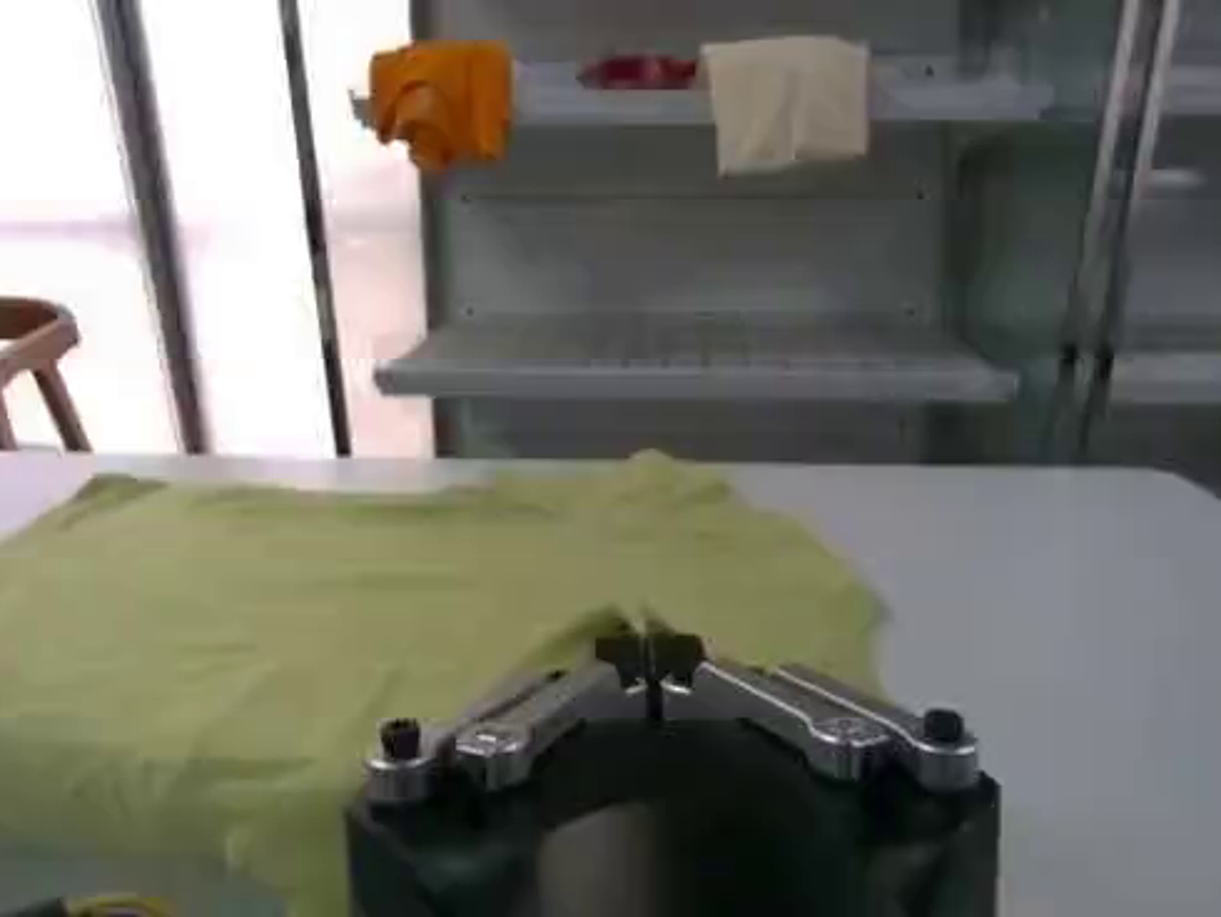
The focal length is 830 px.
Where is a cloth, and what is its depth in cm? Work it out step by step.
Position in the image: (791, 83)
Opposite edges: (714, 110), (865, 95)
Span in pixels = sqrt((865 - 714)^2 + (110 - 95)^2) = 152 px
Actual span ≈ 19.0 cm
Depth = focal length * actual span / span in pixels = 830 * 19.0 / 152 = 103.8 cm
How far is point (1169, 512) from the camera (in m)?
0.540
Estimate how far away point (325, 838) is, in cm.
28.4
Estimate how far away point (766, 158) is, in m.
1.060
